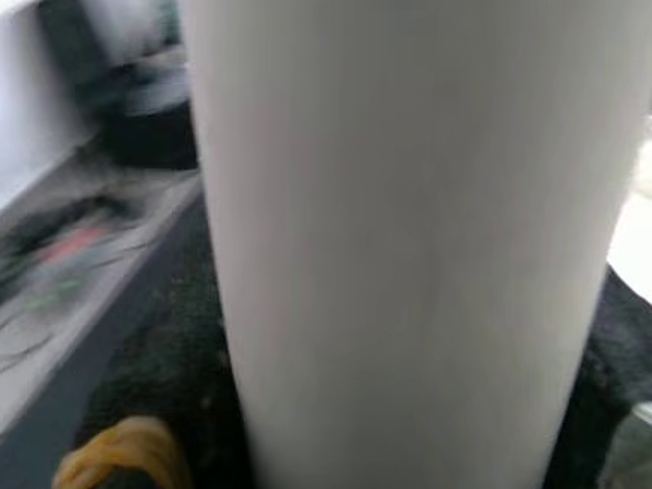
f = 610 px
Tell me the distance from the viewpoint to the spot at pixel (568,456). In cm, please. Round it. It's about 6 cm away.
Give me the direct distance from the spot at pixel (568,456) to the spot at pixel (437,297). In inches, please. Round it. ~1 in
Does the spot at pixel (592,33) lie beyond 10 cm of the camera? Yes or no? No
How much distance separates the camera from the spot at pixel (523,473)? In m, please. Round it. About 0.06 m from the camera.
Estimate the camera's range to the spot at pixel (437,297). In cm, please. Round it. It's roughly 6 cm from the lens.
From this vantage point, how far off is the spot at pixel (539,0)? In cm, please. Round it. Around 5 cm.
